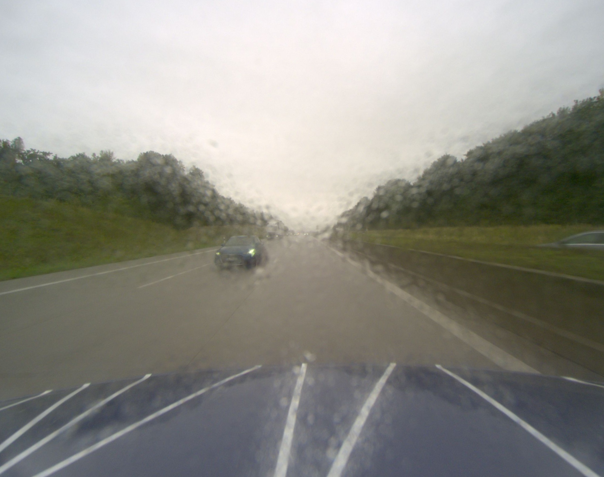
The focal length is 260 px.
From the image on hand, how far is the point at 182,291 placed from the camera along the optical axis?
777 centimetres

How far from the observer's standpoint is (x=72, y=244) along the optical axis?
19711 millimetres

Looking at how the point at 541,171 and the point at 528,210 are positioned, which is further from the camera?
the point at 541,171

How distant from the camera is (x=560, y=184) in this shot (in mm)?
45705

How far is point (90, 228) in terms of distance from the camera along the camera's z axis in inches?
955

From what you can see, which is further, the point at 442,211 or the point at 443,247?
the point at 442,211

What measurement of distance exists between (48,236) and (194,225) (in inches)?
2137

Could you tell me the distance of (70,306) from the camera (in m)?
6.60

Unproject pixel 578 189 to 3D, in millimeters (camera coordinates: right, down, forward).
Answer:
(41727, -7388, 38629)

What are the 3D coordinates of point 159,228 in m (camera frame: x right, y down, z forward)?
(-19.14, -1.35, 35.34)

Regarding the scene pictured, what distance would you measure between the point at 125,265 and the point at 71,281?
16.9 feet

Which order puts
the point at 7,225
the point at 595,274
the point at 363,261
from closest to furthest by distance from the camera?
the point at 595,274, the point at 363,261, the point at 7,225

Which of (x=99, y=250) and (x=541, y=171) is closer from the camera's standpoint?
(x=99, y=250)

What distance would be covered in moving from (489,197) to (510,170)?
9.67 meters

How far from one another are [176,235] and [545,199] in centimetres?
5865

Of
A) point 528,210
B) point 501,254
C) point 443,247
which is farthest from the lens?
point 528,210

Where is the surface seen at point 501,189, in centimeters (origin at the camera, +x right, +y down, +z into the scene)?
(4289, -1050, 5539)

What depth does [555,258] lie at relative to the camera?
214 inches

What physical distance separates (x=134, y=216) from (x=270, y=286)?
38.6 meters

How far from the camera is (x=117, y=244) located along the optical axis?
24.0 m

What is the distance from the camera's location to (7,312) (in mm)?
6307

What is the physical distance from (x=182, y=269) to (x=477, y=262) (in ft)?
39.2

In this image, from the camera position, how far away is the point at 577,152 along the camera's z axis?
120ft
